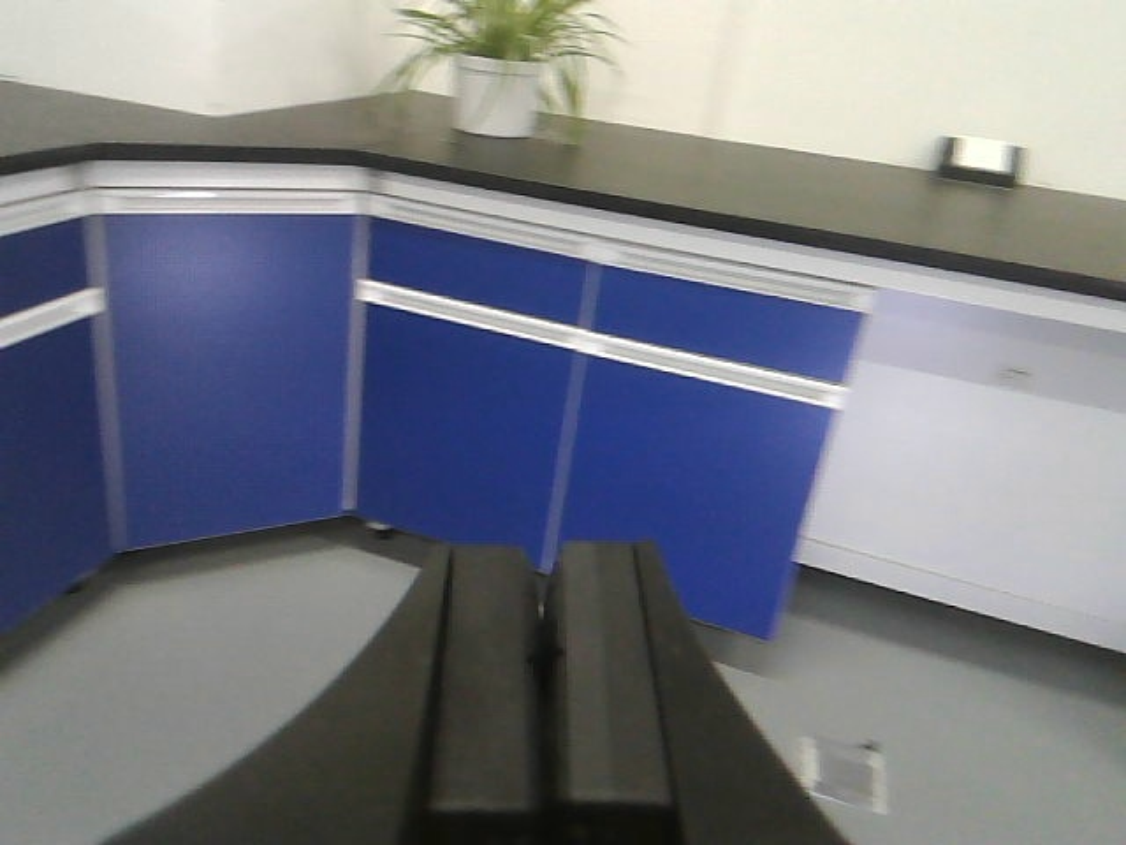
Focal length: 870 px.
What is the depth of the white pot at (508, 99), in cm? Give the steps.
Real span ≈ 15.7 cm
Endpoints: (455, 94), (540, 103)
Span in pixels = √((540 − 455)² + (103 − 94)²) = 85 px
Depth = focal length × real span ÷ span in pixels = 870 × 15.7 ÷ 85 = 160.7 cm
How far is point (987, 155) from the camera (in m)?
1.666
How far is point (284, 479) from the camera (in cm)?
158.0
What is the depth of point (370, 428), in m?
1.578
